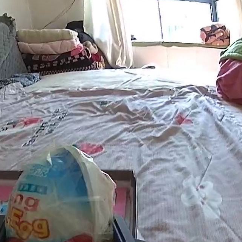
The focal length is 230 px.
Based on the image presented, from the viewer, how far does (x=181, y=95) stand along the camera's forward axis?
32.93 inches

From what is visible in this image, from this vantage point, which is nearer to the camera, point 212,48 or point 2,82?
point 2,82

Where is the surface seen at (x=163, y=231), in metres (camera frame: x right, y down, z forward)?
(0.056, 0.127, 0.253)

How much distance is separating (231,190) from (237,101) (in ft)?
1.922

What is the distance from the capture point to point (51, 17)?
8.473ft

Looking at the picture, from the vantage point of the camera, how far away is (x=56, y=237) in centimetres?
7.6

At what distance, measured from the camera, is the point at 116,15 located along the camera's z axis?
8.243 ft

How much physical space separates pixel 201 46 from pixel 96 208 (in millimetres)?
3012

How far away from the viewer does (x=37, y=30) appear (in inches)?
72.58

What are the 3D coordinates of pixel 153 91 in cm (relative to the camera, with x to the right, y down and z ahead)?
(12.7, -11.7, 89.2)

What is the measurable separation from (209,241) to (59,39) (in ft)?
6.273

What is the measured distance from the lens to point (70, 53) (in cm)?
189.0

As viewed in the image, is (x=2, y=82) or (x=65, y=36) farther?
(x=65, y=36)

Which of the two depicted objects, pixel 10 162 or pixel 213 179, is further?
pixel 10 162

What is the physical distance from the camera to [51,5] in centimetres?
254.0

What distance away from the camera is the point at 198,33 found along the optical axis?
8.927 ft

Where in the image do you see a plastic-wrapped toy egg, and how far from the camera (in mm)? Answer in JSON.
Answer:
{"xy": [63, 229], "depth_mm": 78}

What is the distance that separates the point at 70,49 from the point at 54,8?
3.605 feet
